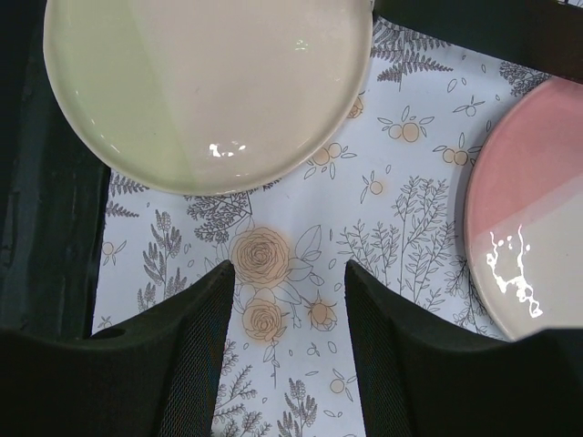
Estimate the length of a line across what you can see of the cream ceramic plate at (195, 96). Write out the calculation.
Real size ~ 19.3 cm
Opposite edges: (56, 97), (355, 97)
Size in pixels = 355 - 56 = 299 px
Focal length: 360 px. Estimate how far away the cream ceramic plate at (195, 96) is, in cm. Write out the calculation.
Depth = focal length * real size / size in pixels = 360 * 19.3 / 299 = 23.2 cm
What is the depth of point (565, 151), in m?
0.222
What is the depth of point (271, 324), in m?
0.236
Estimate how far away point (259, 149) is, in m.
0.237
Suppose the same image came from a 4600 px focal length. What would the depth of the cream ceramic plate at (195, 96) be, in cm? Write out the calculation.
Depth = focal length * real size / size in pixels = 4600 * 19.3 / 299 = 296.9 cm
